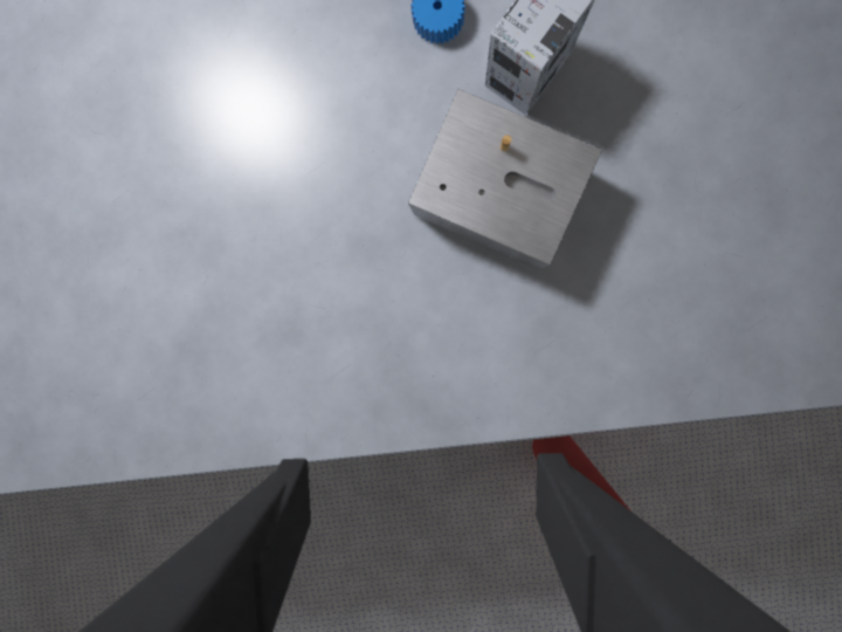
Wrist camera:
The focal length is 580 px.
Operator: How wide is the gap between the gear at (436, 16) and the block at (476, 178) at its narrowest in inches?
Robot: About 2.5 in.
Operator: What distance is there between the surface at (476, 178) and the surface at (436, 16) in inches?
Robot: About 5.9 in.
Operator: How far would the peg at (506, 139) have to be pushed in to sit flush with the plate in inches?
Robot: About 0.8 in.
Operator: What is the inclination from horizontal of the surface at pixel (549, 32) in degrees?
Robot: About 0 degrees.
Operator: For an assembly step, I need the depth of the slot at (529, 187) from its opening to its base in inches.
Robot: About 0.4 in.
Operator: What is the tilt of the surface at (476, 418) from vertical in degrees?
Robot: About 90 degrees.
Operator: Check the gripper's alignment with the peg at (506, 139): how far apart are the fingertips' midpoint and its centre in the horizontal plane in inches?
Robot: About 6.6 in.
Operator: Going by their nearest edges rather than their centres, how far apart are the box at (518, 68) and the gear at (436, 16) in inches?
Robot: About 1.8 in.
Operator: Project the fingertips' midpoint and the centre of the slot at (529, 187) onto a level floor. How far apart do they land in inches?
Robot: About 5.7 in.
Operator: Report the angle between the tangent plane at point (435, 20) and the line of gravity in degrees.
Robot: About 90 degrees.
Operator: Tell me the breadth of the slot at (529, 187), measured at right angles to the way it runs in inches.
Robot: About 0.5 in.
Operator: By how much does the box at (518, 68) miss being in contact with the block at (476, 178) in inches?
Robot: About 0.9 in.
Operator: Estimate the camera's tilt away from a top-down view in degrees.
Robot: About 4 degrees.
